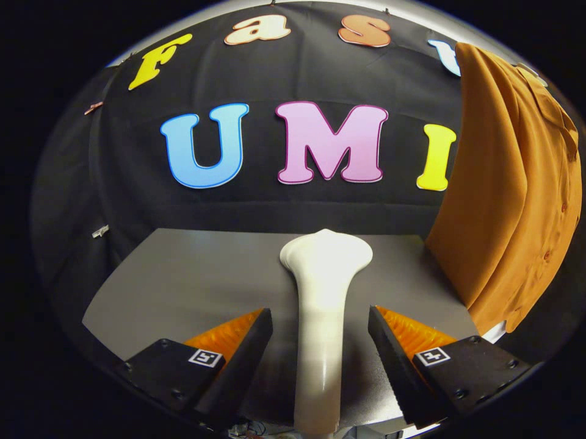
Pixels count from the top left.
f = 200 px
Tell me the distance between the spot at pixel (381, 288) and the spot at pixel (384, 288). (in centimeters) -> Looks like 0.3 cm.
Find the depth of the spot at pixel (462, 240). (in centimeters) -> Somewhere near 17.3 cm.
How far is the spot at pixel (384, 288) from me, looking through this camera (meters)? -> 0.206 m, roughly.
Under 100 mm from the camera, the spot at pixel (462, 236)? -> nope
